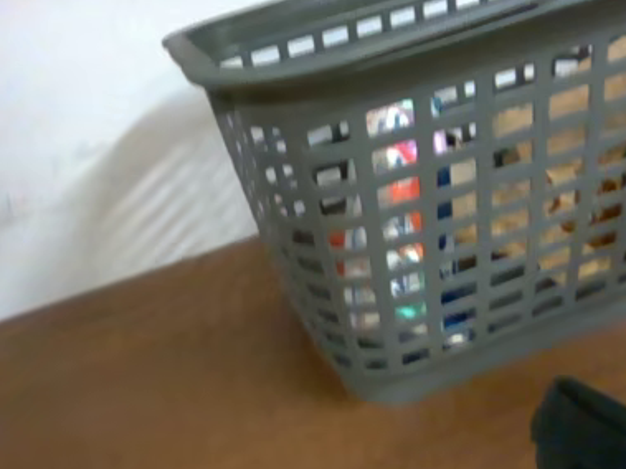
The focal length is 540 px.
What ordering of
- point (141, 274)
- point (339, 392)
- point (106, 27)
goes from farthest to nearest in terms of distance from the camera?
point (141, 274), point (106, 27), point (339, 392)

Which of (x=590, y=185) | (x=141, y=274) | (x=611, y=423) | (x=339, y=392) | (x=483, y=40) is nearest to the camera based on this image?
(x=611, y=423)

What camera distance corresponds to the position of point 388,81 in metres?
0.266

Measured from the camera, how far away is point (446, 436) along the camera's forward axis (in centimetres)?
39.5

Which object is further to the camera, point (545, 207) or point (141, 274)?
point (141, 274)

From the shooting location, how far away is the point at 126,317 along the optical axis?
589 mm

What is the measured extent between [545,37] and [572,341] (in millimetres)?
269

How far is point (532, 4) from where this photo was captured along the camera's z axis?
0.868ft

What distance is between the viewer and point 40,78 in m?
0.539

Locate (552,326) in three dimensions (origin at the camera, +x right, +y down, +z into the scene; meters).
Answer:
(0.184, 0.071, 0.434)

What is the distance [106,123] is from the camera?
0.579 meters

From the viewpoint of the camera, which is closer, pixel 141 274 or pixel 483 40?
pixel 483 40

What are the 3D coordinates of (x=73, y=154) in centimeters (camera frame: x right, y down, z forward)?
(-27.1, -9.1, 58.2)

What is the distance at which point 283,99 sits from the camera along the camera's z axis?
0.869 ft

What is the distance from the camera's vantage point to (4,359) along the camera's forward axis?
56.2cm

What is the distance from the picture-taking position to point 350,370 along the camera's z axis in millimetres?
406

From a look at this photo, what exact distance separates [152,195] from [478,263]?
16.15 inches

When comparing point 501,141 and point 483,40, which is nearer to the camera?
point 483,40

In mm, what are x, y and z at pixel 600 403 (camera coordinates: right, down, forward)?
(43, 25, 85)

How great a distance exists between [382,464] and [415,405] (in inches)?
2.28

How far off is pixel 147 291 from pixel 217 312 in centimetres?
11.4

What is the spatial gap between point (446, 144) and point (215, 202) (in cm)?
39.2

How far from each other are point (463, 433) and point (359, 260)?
0.156 meters
